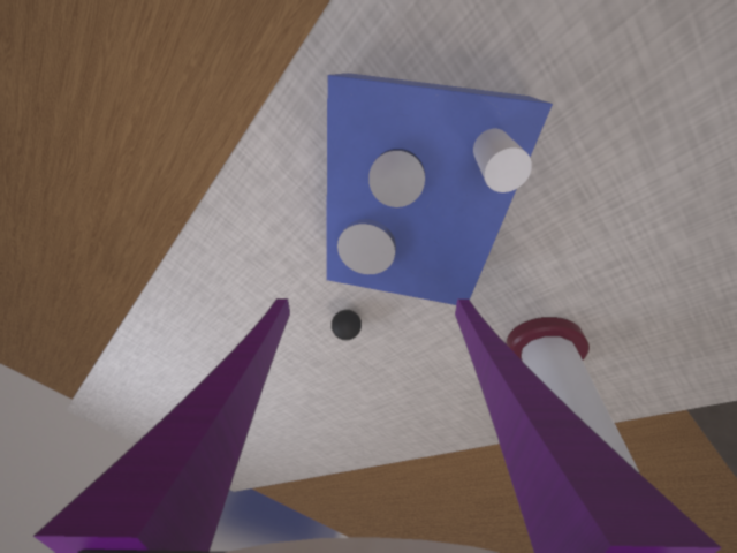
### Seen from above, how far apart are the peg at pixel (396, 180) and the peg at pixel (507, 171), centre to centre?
approximately 6.9 cm

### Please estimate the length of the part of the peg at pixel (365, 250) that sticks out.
approximately 1.0 cm

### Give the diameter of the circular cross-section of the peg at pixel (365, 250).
approximately 5.3 cm

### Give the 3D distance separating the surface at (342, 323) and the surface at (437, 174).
approximately 22.6 cm

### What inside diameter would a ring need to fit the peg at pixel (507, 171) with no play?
approximately 2.4 cm

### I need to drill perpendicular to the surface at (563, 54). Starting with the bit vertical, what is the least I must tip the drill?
approximately 0°

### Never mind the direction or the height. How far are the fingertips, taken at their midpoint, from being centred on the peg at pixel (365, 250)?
approximately 4.8 cm

